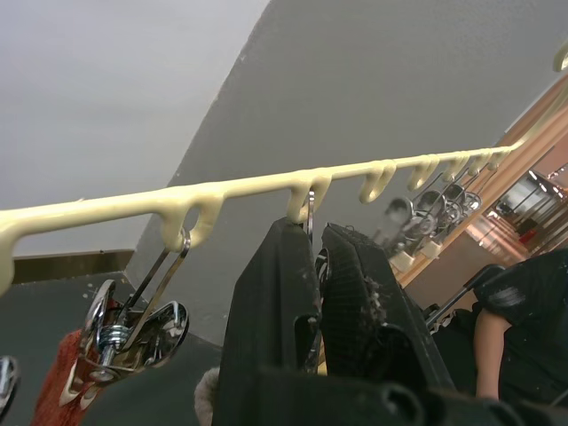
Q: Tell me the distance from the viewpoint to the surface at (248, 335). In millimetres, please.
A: 62 millimetres
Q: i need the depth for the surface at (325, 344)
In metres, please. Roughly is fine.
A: 0.08 metres
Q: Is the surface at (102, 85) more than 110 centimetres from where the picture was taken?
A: no
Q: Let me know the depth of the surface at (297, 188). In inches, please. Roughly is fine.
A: 4 inches
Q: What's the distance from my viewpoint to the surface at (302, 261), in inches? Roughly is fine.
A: 3 inches
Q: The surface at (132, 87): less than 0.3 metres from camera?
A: no
